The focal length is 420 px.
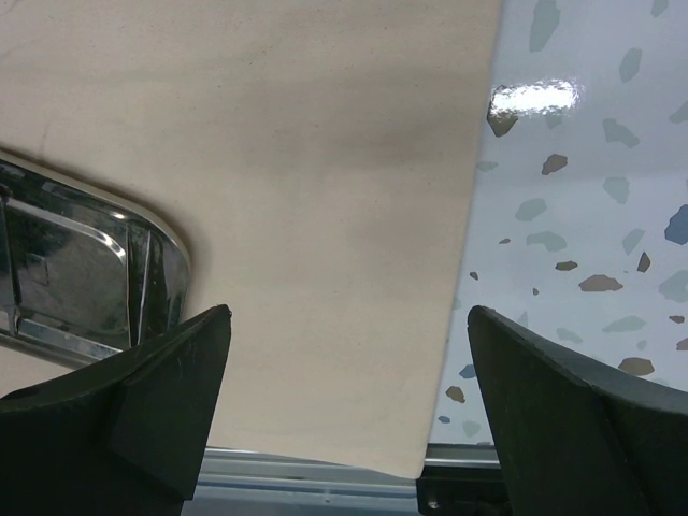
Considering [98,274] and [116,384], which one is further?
[98,274]

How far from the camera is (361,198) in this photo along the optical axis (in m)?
0.20

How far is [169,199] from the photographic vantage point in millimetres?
213

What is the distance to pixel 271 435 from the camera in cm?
33.9

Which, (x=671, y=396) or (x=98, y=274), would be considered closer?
(x=671, y=396)

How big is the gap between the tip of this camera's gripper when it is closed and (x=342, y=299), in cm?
9.3

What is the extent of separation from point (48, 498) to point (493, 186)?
7.31 inches

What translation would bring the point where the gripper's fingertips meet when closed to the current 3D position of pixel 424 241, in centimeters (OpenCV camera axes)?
(3.7, -3.0, 6.4)

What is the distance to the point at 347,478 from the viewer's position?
14.78 inches

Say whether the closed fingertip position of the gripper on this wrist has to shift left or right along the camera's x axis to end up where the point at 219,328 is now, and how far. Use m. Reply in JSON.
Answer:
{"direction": "left", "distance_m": 0.042}

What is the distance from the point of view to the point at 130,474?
8.3 centimetres

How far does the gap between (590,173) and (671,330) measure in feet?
0.38

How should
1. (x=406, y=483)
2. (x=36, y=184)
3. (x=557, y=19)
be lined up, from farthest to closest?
(x=406, y=483), (x=36, y=184), (x=557, y=19)

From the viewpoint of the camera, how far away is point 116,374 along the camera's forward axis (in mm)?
85

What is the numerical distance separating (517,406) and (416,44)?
133mm

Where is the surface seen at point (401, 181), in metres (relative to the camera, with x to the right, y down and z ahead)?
(0.022, -0.039, 0.195)

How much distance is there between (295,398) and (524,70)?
0.25 meters

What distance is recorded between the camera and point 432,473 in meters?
0.34

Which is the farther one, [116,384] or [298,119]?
[298,119]

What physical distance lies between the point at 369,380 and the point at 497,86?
194mm

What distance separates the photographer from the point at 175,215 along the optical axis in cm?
21.9

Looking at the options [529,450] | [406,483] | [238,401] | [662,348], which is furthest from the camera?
[406,483]

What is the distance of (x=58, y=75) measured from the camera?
181 millimetres

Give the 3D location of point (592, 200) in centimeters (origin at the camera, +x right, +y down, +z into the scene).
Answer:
(11.0, -3.0, 19.3)

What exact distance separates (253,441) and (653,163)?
33.1cm

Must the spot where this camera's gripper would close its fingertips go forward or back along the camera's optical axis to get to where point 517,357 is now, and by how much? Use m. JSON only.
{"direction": "back", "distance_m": 0.044}

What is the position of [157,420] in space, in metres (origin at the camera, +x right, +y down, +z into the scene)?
(-0.044, 0.035, 0.094)
